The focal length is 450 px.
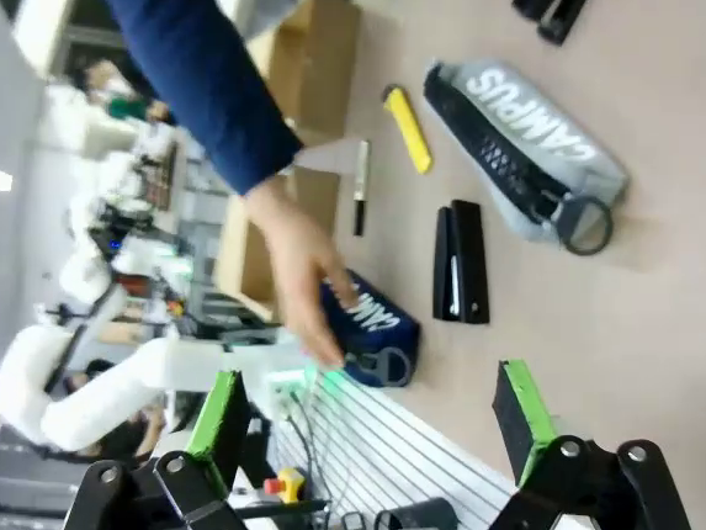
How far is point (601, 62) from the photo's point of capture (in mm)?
312

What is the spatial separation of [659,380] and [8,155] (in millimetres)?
5091

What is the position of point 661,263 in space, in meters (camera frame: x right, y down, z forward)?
(0.221, -0.001, 0.270)

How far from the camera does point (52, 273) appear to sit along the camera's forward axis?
4.584 m

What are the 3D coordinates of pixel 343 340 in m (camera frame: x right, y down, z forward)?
(-0.011, 0.083, 0.490)

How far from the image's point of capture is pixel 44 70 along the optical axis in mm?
3961

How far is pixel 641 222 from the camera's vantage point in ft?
0.938

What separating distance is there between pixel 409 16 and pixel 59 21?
527.2 centimetres

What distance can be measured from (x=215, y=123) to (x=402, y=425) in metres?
0.555

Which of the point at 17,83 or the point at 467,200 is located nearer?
the point at 467,200

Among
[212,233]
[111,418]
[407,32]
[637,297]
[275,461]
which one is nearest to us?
[637,297]

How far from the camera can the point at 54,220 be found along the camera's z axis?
177.89 inches

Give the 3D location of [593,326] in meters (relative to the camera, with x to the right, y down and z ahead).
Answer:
(0.188, 0.048, 0.316)

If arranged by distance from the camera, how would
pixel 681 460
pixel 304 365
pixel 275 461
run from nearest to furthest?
1. pixel 681 460
2. pixel 304 365
3. pixel 275 461

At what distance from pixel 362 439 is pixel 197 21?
0.742 meters

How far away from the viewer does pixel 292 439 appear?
107.3cm

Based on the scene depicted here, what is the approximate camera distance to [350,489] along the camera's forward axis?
0.834 metres

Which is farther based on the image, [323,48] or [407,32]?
[323,48]

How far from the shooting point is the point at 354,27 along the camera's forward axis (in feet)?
2.216

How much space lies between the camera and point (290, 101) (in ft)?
2.736

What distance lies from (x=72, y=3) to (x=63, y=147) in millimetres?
1782

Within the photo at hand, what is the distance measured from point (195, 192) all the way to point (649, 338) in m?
3.138

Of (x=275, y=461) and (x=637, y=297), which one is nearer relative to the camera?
(x=637, y=297)
